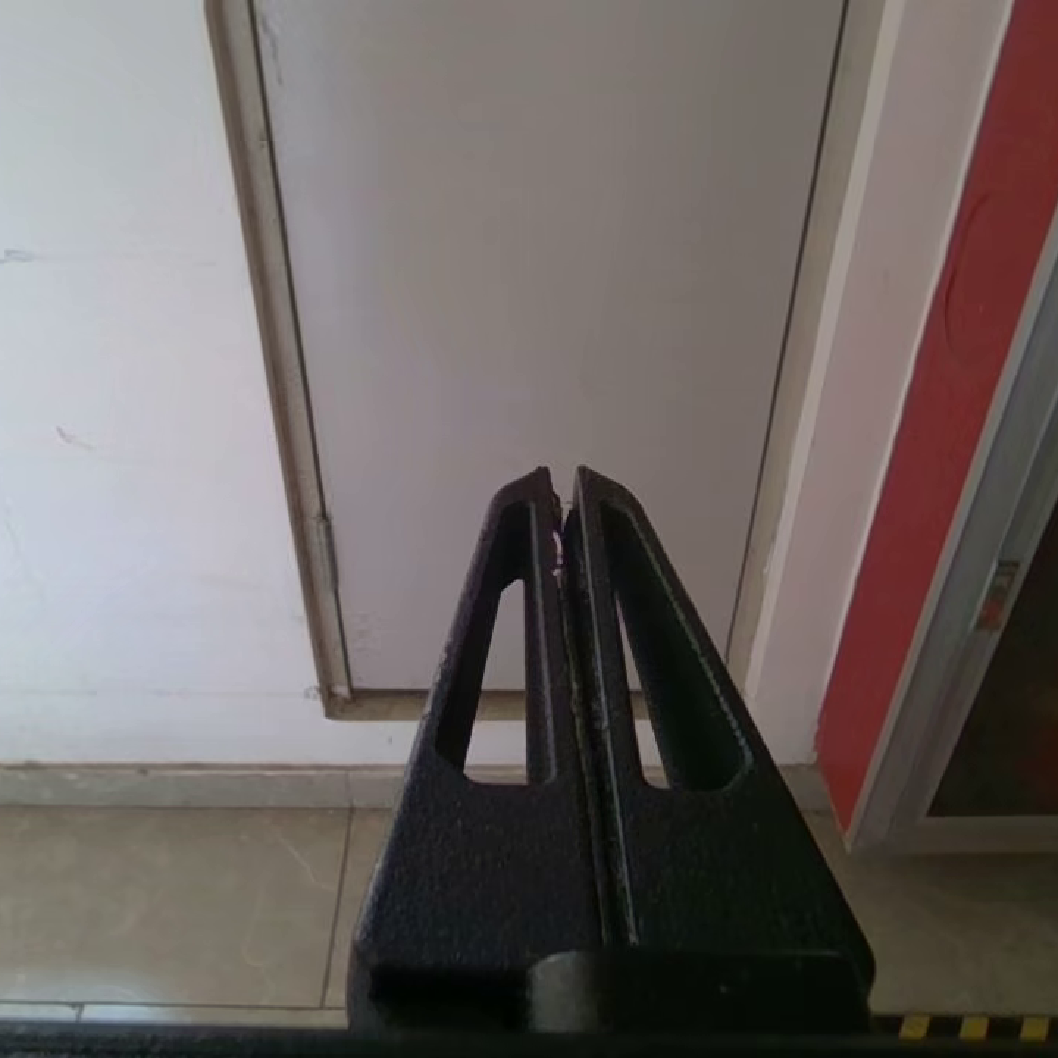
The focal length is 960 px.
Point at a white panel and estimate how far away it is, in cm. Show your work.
Position in the image: (548, 296)
Opposite edges: (303, 344), (782, 344)
Size in pixels = 782 − 303 = 479 px
Physical size ≈ 51.1 cm
Depth = focal length × physical size / size in pixels = 960 × 51.1 / 479 = 102.4 cm
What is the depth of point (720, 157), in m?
0.895
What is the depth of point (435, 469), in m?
1.122
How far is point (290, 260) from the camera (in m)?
0.969
